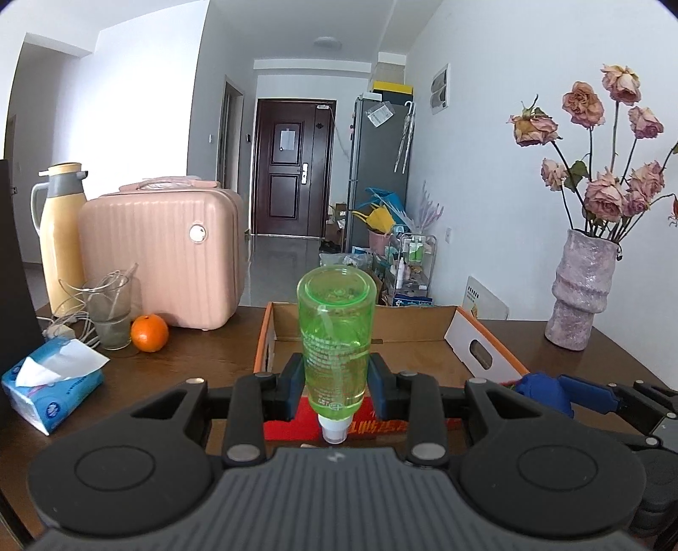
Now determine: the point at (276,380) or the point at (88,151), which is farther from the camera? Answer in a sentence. That's the point at (88,151).
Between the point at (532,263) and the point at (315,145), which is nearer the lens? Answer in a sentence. That would be the point at (532,263).
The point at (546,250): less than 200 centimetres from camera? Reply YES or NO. YES
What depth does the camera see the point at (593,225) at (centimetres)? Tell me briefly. Roughly 44 centimetres.
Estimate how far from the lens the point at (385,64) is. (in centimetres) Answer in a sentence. The camera is 307 centimetres from the point at (385,64).
